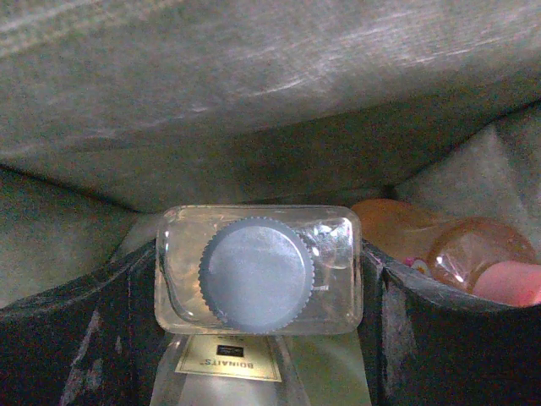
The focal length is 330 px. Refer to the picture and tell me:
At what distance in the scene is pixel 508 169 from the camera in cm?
16.1

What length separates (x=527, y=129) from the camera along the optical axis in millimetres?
145

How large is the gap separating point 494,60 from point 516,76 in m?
0.02

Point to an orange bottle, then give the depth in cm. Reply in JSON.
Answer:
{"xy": [427, 241], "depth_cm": 13.2}

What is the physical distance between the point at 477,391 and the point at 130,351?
0.08 metres

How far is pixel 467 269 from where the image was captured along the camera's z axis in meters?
0.12

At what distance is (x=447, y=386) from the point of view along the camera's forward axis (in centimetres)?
7.1

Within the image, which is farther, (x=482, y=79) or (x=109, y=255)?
(x=109, y=255)

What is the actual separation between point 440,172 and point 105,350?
0.650ft

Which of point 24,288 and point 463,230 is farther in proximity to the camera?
point 24,288

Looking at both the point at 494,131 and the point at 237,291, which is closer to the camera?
the point at 237,291

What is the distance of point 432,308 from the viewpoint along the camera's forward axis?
0.238 ft

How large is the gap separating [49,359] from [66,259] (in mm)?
146

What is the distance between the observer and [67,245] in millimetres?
183

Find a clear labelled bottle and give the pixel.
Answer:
(226, 365)

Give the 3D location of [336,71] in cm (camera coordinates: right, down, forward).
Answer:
(1.2, -2.6, 6.6)

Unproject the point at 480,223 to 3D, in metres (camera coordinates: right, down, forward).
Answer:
(0.078, 0.009, 0.126)

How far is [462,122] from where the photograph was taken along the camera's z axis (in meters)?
0.14

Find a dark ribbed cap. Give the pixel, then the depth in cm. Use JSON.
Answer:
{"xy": [258, 269], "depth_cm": 9.3}

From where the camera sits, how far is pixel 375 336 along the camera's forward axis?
108 mm
